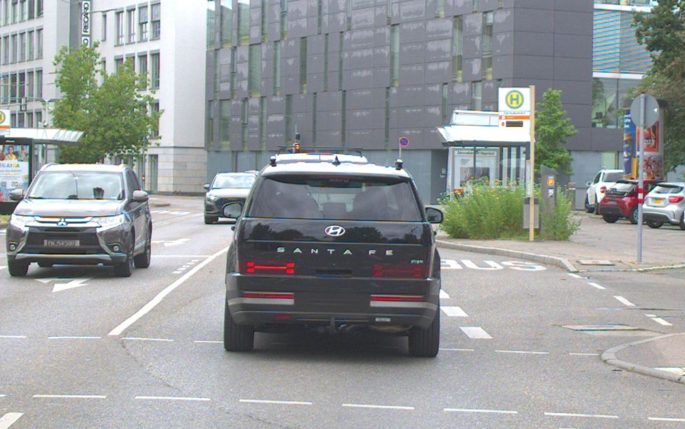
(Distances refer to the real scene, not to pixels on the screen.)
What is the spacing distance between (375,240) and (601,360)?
3179 mm

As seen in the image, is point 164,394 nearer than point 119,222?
Yes

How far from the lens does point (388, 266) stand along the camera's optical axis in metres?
15.9

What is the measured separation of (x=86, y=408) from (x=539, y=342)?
299 inches

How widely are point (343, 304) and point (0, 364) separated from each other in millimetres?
2858

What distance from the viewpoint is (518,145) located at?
161 feet

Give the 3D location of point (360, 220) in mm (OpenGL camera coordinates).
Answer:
(150, -49, -16075)

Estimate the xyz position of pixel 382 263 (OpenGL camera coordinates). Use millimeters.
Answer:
(330, -397, -15946)

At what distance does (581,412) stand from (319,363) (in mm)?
3571

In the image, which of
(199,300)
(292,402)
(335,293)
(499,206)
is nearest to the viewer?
(292,402)

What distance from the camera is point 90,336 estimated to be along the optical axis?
62.2ft

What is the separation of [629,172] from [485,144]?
28.2 metres

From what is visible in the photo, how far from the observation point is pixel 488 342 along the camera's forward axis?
19.5 meters

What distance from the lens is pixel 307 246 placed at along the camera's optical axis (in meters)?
16.0

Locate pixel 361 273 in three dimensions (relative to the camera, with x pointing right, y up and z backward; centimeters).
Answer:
(15, -47, -1595)

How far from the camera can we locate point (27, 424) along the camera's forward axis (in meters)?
12.3

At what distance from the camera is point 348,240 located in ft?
52.2

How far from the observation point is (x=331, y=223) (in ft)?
52.5

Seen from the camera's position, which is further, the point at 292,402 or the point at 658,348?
the point at 658,348

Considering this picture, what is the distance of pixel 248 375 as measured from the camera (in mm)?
15459

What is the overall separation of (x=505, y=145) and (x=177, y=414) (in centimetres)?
3663

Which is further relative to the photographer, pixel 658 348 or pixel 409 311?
pixel 658 348

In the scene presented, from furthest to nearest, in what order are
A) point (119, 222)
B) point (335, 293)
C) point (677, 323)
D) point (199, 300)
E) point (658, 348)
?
point (119, 222) > point (199, 300) > point (677, 323) > point (658, 348) > point (335, 293)
